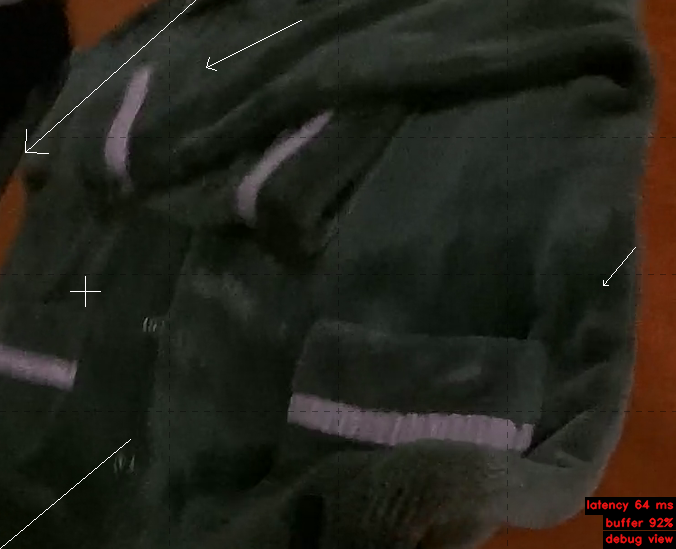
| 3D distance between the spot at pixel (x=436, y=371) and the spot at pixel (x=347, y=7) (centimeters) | 26.7 |
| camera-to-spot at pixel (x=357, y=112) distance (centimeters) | 33.0 |
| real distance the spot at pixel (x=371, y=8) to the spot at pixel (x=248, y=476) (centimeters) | 31.5 |
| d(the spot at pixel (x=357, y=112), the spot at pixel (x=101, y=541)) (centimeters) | 32.2 |
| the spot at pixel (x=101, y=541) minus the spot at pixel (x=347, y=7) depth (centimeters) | -5.2 |
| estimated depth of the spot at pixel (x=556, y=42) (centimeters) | 28.9 |
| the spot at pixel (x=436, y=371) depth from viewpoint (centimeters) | 26.0 |
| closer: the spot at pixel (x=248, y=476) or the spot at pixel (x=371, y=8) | spot at pixel (x=248, y=476) |
